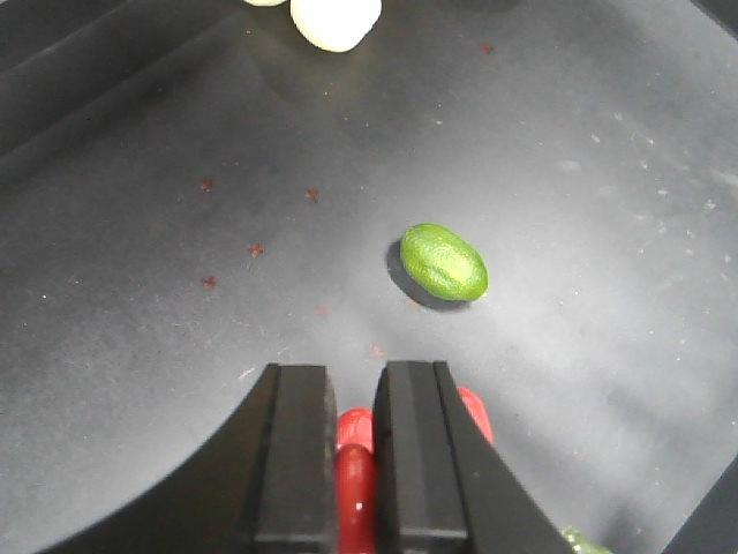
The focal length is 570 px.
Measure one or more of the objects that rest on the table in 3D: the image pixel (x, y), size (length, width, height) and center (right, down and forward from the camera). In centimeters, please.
- green lime: [442, 262]; [7.8, 4.6, 4.8]; [6.0, -0.7, 48.6] cm

